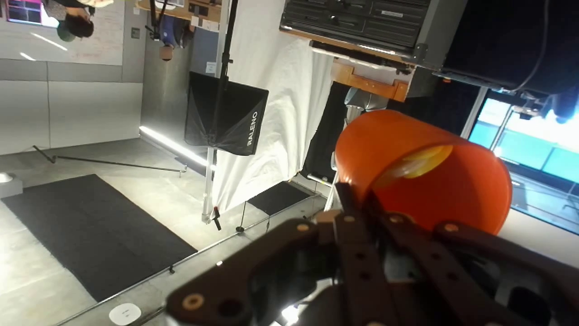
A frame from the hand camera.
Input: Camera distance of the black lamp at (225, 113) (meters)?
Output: 1.503 meters
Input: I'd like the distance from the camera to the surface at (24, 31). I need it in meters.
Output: 4.446 meters
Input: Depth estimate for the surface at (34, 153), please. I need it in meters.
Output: 5.007 meters
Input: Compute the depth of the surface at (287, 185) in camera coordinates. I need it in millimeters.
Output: 5504 millimeters
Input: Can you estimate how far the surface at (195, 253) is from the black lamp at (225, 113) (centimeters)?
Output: 272.9 centimeters
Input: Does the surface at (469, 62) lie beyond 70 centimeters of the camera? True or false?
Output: True
